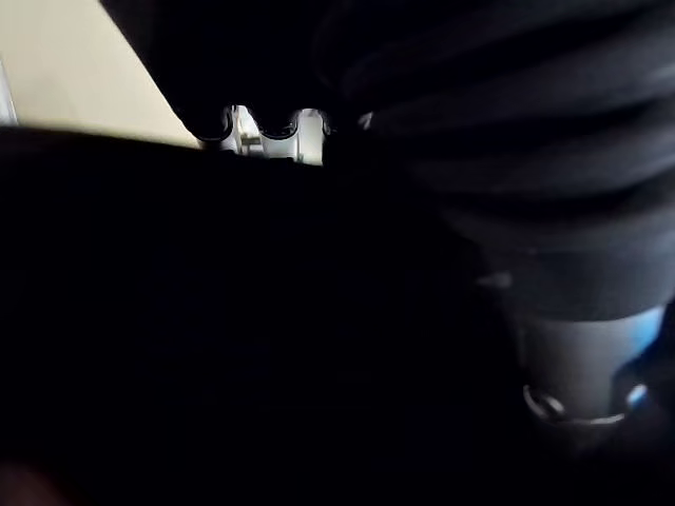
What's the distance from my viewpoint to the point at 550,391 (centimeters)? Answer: 11.6 cm.
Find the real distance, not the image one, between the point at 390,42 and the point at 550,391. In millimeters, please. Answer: 123 mm.
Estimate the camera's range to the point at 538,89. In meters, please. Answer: 0.061 m.
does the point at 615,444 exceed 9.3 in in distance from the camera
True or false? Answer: False.
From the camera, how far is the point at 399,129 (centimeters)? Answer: 8.1 cm.
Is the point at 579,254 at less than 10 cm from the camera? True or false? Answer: True.
